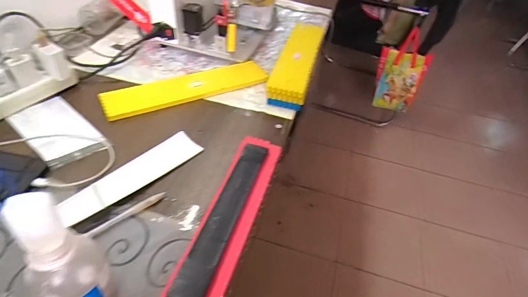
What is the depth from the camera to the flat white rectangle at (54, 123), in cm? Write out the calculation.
Opposite edges: (6, 118), (103, 147)
Real span across the view ≈ 17.8 cm
Span in pixels = sqrt((103 - 6)^2 + (147 - 118)^2) = 101 px
Focal length ≈ 330 px
Distance from the camera = focal length * real span / span in pixels = 330 * 17.8 / 101 = 58.2 cm
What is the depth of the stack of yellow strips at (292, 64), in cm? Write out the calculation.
Opposite edges: (306, 23), (282, 101)
Real span across the view ≈ 20.1 cm
Span in pixels = sqrt((306 - 282)^2 + (101 - 23)^2) = 82 px
Distance from the camera = focal length * real span / span in pixels = 330 * 20.1 / 82 = 80.9 cm
